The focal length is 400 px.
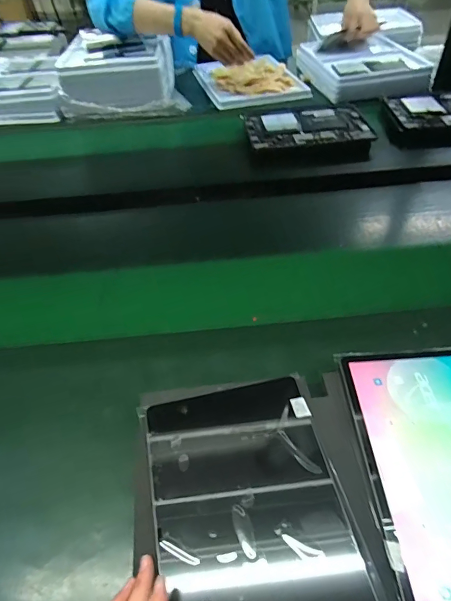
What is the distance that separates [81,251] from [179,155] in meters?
0.386

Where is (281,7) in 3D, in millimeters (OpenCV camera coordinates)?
(172, -905, 1240)

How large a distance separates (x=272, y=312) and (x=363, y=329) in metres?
0.330

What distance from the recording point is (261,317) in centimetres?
82.9

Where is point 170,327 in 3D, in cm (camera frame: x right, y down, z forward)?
(-11.4, 5.5, 82.6)

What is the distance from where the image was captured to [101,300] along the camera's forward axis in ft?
2.587

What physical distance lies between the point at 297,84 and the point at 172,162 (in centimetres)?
38.4

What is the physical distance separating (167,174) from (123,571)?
887mm

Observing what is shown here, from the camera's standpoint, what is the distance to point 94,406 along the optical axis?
0.455 meters

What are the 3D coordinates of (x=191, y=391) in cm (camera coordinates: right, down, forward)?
(-3.7, 10.0, 44.1)

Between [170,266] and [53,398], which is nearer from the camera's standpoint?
[53,398]

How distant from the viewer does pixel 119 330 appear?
0.801 m

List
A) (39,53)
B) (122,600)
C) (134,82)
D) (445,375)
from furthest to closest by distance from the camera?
1. (39,53)
2. (134,82)
3. (445,375)
4. (122,600)

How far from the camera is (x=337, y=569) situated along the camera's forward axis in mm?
331

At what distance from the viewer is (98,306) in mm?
785

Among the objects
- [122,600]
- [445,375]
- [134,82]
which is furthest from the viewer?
[134,82]

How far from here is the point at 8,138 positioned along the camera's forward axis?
1008 mm

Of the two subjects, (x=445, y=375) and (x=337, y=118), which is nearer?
(x=445, y=375)

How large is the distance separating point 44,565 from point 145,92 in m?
0.922

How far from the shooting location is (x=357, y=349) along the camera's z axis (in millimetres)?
492

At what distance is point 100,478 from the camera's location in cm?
41.2

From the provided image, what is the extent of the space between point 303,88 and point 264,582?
41.16 inches

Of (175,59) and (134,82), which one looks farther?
(175,59)
